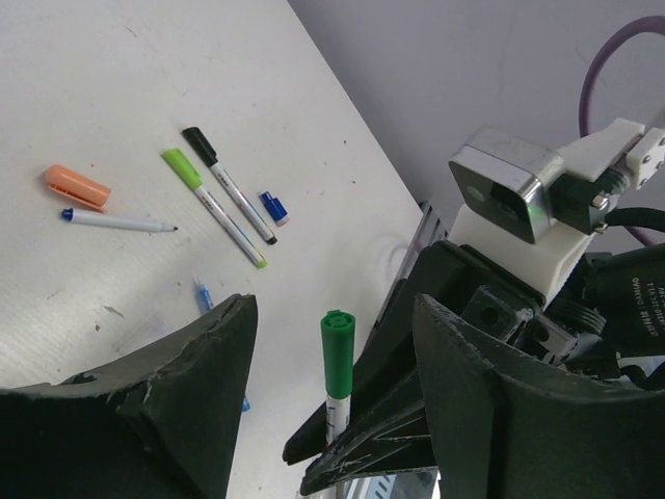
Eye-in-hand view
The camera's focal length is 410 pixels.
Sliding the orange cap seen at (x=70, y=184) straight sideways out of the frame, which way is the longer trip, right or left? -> right
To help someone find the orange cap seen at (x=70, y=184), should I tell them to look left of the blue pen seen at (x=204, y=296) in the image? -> yes
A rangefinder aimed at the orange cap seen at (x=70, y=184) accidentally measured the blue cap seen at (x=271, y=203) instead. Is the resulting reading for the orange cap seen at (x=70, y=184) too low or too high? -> too high
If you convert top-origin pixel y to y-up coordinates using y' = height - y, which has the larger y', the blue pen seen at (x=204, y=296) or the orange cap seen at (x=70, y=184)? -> the orange cap
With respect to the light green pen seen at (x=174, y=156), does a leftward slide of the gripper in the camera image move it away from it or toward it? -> toward it
